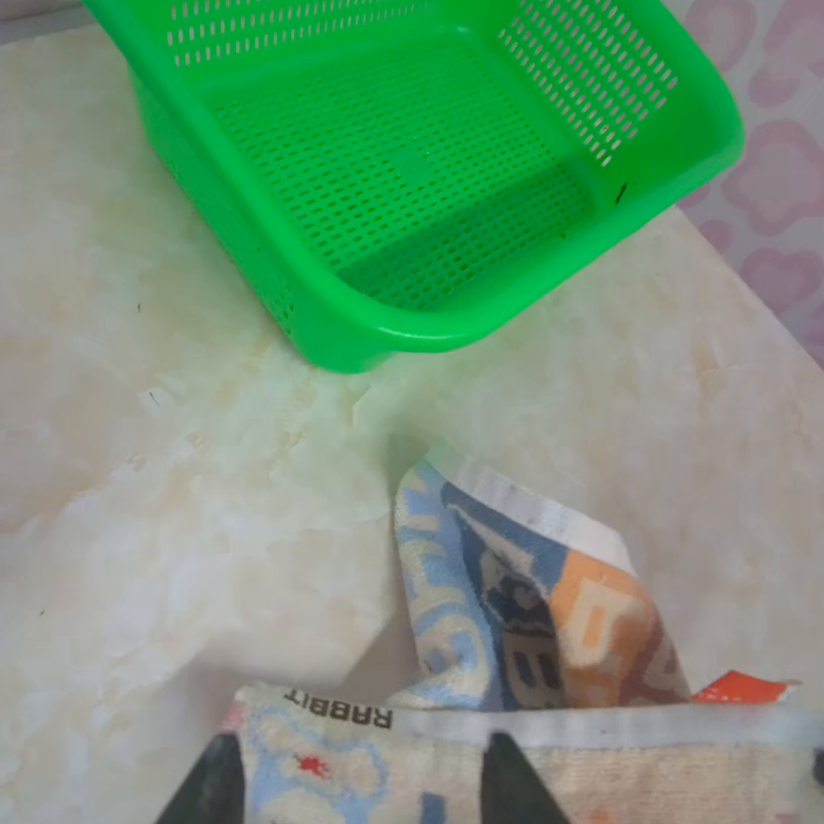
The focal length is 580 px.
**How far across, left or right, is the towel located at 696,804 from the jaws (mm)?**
Right 119 mm.

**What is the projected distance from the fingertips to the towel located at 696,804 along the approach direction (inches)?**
2.5 in.

